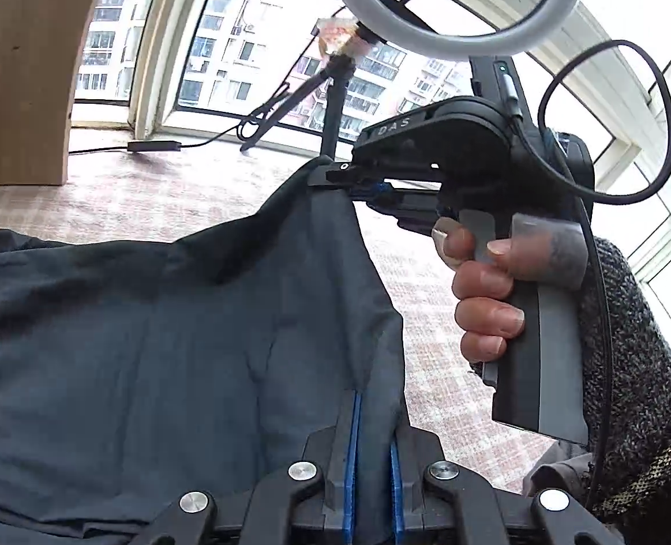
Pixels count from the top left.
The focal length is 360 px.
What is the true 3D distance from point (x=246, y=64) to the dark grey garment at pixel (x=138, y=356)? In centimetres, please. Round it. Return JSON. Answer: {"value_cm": 40}
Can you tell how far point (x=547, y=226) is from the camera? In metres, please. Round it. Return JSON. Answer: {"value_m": 0.12}
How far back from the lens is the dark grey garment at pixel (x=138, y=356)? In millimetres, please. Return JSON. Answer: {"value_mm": 155}
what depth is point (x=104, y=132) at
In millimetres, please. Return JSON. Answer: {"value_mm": 388}
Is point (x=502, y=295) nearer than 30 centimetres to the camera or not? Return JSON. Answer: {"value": true}
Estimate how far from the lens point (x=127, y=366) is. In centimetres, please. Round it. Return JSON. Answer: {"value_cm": 15}
